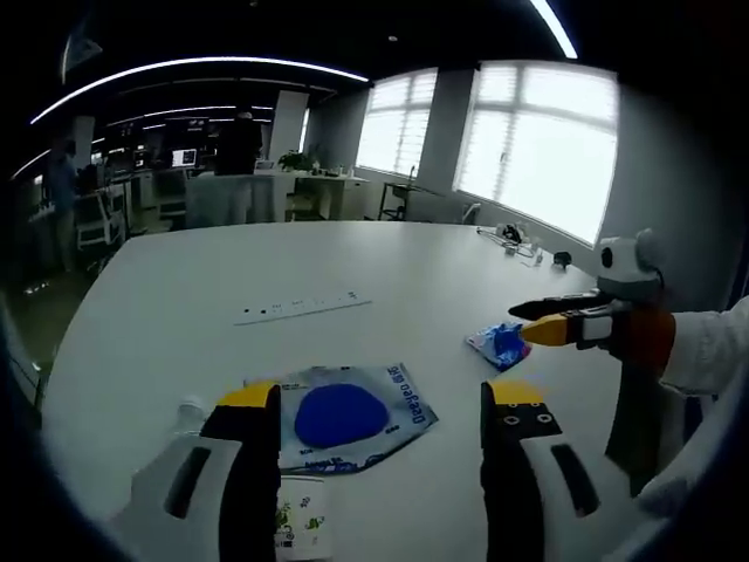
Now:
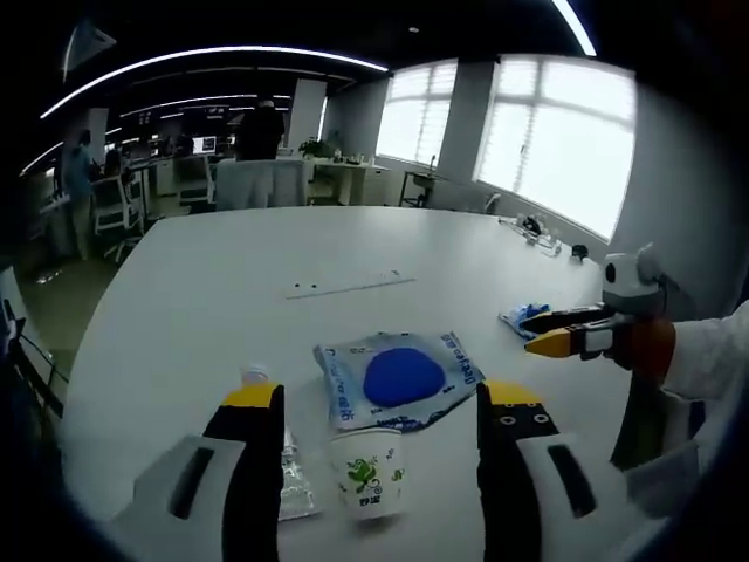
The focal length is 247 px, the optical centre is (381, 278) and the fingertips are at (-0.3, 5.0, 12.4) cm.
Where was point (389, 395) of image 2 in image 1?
[321, 435]
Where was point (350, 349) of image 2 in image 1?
[282, 385]
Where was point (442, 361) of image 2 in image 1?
[387, 398]
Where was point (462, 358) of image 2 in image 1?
[410, 395]
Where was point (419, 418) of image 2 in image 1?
[355, 461]
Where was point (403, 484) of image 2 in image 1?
[320, 531]
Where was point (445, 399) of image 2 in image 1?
[387, 441]
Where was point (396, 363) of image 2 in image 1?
[332, 400]
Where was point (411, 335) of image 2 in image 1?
[352, 369]
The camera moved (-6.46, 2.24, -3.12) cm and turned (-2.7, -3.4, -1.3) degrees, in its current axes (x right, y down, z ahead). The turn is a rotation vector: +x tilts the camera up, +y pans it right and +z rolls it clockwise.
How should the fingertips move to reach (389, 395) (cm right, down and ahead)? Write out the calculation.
Same point in image 1: (321, 435)
Lens distortion: too large to triangulate
Estimated depth ≈ 26.5 cm
Right of the camera ≈ 0.9 cm
Down from the camera ≈ 13.6 cm
From the fingertips = (right, down, depth) − fingertips = (0.9, 13.6, 26.5) − (-0.3, 5.0, 12.4) = (1.2, 8.6, 14.1) cm
Is that point where the fingertips would close? no
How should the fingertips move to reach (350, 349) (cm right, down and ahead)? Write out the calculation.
Same point in image 1: (282, 385)
Lens distortion: too large to triangulate
Estimated depth ≈ 29.5 cm
Right of the camera ≈ -3.8 cm
Down from the camera ≈ 8.8 cm
From the fingertips = (right, down, depth) − fingertips = (-3.8, 8.8, 29.5) − (-0.3, 5.0, 12.4) = (-3.5, 3.8, 17.1) cm
Is that point where the fingertips would close? no
